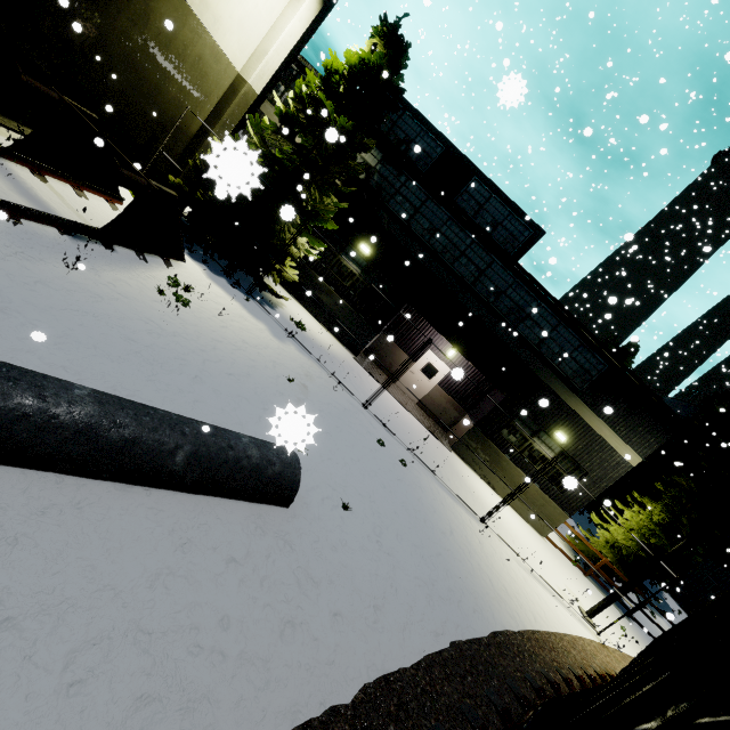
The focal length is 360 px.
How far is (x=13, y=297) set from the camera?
4.68 meters

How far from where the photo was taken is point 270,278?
16547 millimetres

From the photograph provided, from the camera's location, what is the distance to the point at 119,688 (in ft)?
8.59

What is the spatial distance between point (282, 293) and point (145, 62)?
27.1ft

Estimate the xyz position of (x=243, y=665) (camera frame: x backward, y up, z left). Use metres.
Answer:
(-3.33, -2.75, 1.11)

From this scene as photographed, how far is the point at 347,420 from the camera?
1002 cm

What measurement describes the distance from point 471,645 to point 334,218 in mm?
15360

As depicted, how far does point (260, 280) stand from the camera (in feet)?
39.2

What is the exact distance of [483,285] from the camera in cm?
1583

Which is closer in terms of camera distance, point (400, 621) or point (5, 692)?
point (5, 692)

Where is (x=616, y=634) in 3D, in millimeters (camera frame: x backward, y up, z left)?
(-13453, -9943, -9270)

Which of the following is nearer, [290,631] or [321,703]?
[321,703]

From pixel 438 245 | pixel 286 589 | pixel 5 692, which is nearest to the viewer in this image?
pixel 5 692

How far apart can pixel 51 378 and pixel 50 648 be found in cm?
232

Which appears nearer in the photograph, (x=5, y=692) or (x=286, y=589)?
(x=5, y=692)

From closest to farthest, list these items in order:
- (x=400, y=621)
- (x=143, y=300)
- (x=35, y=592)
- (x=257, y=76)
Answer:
(x=35, y=592) → (x=400, y=621) → (x=143, y=300) → (x=257, y=76)

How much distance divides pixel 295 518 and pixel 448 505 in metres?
6.68

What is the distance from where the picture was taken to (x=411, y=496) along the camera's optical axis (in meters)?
9.22

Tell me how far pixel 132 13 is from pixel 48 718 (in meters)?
13.3

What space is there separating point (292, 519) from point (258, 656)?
1.89 m

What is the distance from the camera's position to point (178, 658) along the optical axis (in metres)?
3.02

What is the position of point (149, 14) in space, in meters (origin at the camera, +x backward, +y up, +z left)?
(-9.27, 8.91, 5.46)

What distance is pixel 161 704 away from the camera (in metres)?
2.72
